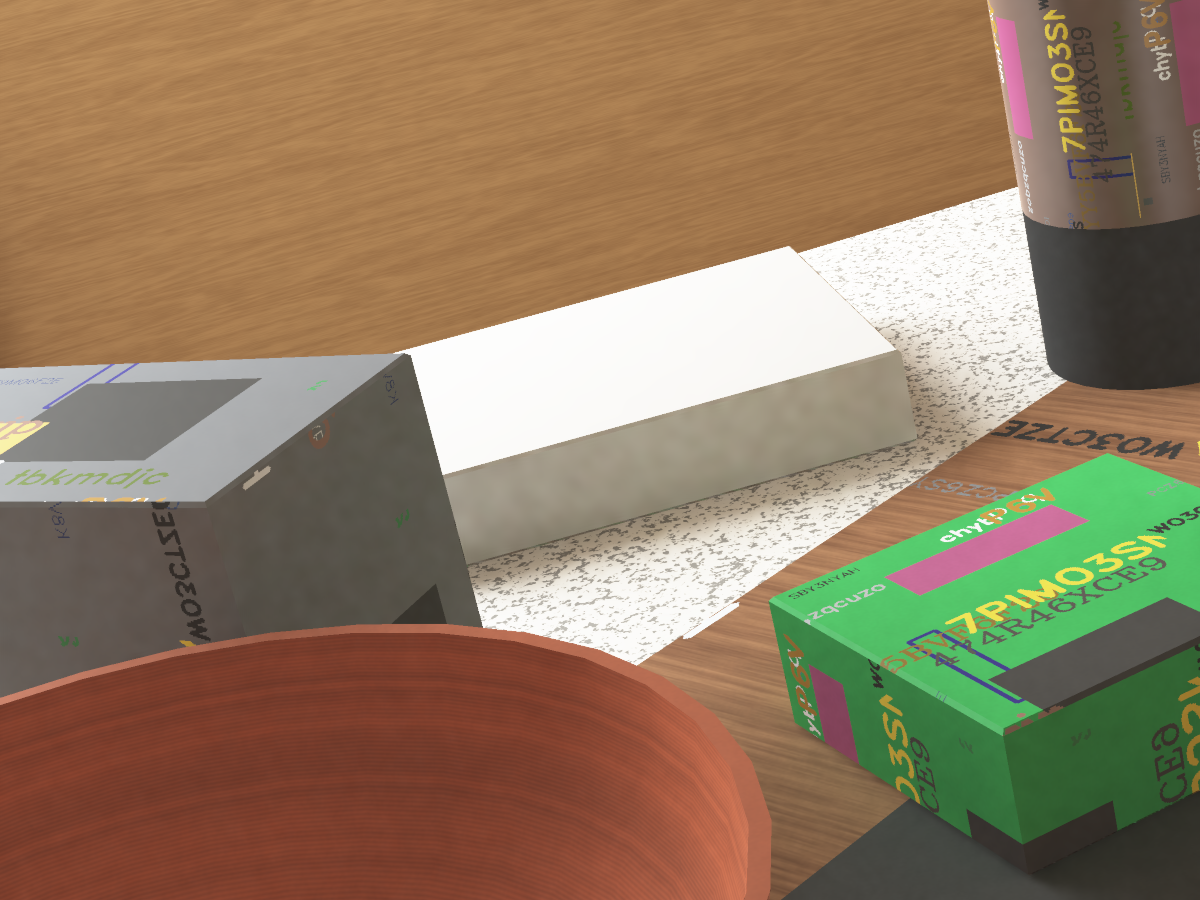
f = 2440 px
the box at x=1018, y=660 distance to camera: 40.1 centimetres
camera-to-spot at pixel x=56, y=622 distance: 44.3 centimetres
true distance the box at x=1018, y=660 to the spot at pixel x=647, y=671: 7.4 centimetres
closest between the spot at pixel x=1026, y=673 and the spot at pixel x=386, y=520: The spot at pixel x=1026, y=673
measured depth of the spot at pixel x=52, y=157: 261.0 centimetres
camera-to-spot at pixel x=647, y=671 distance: 36.1 centimetres
